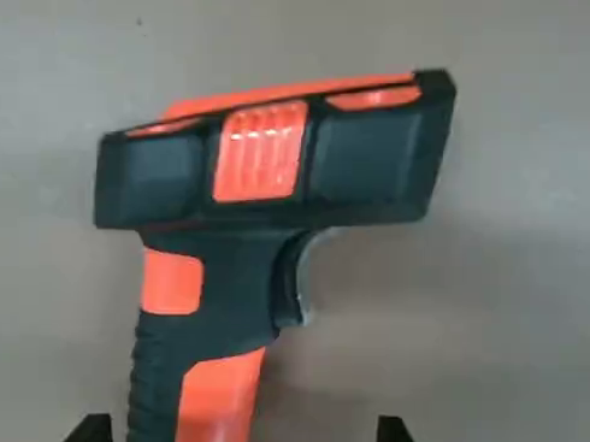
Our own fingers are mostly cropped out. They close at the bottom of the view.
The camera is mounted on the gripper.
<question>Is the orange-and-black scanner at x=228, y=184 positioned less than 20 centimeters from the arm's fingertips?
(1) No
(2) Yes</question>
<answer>(2) Yes</answer>
